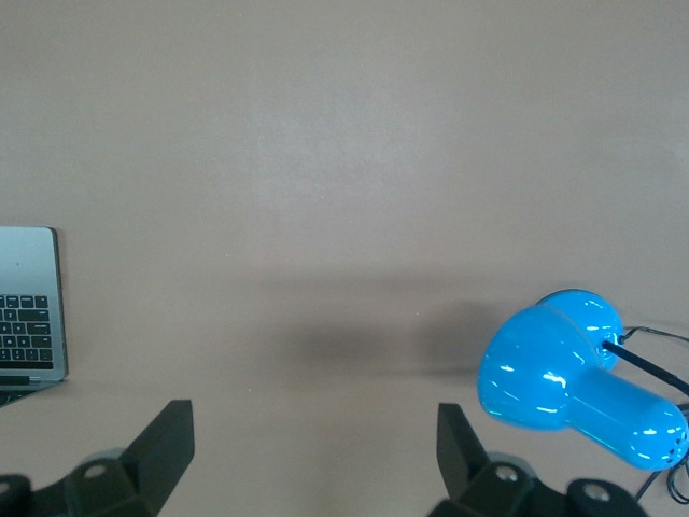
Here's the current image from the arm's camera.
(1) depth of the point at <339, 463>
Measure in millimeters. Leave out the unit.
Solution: 600
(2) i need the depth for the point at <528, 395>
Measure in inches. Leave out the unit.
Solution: 13.4
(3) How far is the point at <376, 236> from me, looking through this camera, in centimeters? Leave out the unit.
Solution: 55.5
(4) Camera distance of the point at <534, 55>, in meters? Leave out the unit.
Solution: 0.525
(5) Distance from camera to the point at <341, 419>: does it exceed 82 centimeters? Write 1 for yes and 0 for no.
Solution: 0
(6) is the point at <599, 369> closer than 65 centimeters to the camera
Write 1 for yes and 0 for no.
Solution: 1
